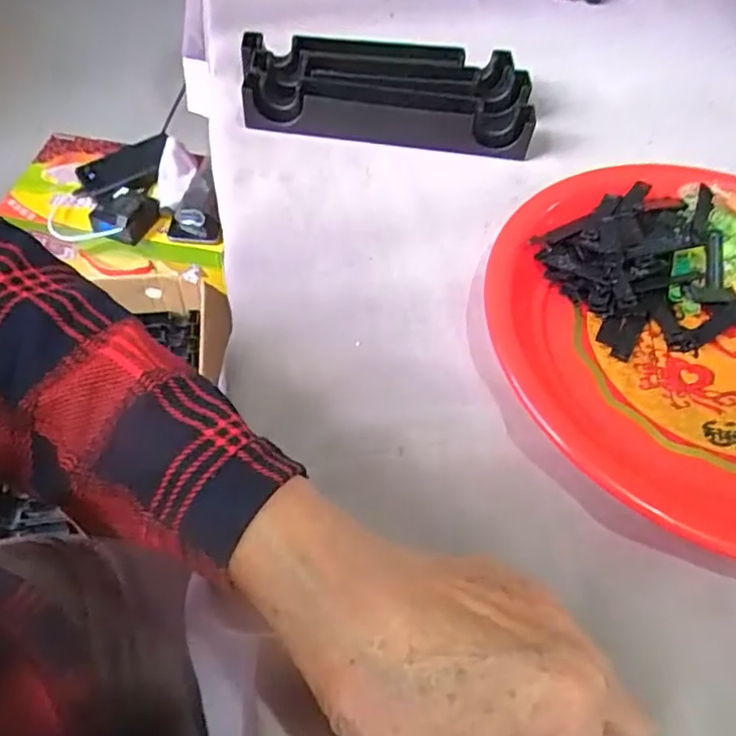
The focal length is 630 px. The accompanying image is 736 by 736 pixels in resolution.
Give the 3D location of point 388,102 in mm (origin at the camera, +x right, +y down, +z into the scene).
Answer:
(14, -181, 431)

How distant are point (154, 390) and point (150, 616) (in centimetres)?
20.6

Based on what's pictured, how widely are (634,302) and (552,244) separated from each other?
2.30 inches

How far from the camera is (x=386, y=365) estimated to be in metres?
0.328

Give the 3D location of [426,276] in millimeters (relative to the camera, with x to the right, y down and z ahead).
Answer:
(35, -54, 375)

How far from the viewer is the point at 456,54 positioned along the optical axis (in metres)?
0.471

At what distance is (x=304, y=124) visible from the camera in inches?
17.22

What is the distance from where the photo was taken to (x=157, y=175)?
98.1cm

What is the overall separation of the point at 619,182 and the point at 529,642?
1.052 feet

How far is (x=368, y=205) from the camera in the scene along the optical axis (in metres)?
0.402

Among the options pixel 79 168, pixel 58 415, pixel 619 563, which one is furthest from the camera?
pixel 79 168

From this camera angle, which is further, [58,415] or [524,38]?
[524,38]

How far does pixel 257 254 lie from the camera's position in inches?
14.40

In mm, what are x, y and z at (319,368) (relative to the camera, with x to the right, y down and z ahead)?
(-25, 0, 326)

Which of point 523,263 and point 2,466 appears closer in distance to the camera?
point 2,466

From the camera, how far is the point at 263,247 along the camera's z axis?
367 millimetres

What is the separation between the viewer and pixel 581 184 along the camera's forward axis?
1.316ft

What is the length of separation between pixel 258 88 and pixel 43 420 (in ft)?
1.046

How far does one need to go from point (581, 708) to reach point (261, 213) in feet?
1.010

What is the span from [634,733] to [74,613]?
266 mm

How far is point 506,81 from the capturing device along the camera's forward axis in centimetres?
45.7

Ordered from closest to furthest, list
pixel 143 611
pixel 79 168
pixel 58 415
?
pixel 58 415 → pixel 143 611 → pixel 79 168

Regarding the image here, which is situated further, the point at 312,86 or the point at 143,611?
the point at 312,86
